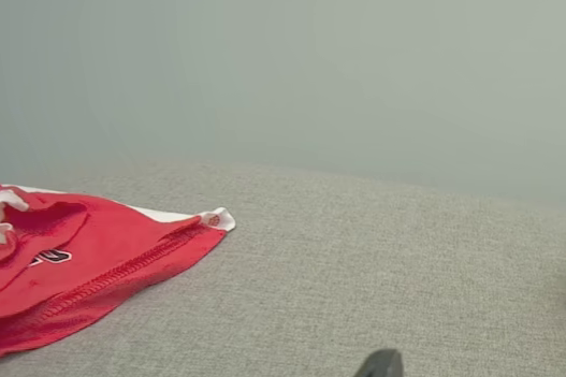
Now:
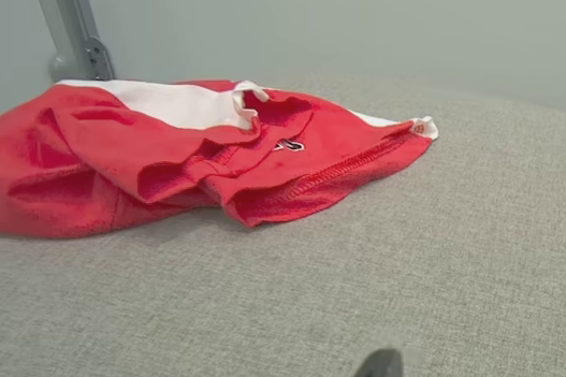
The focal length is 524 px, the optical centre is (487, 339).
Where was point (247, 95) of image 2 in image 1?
[3, 206]
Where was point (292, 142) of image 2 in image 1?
[58, 252]
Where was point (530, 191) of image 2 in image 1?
[326, 280]
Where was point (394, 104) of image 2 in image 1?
[195, 192]
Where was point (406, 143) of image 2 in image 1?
[193, 239]
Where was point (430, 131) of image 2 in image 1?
[225, 222]
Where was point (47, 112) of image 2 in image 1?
out of view
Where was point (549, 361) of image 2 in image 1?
out of view
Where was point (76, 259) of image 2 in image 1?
out of view
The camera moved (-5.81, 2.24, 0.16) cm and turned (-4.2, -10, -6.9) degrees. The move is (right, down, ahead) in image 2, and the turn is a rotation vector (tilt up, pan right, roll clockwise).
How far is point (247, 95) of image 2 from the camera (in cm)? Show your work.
In image 1: (3, 206)
Lens distortion: too large to triangulate
Estimated depth ≈ 30.2 cm
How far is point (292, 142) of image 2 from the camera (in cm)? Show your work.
In image 1: (58, 252)
Lens distortion: too large to triangulate
Estimated depth ≈ 30.7 cm
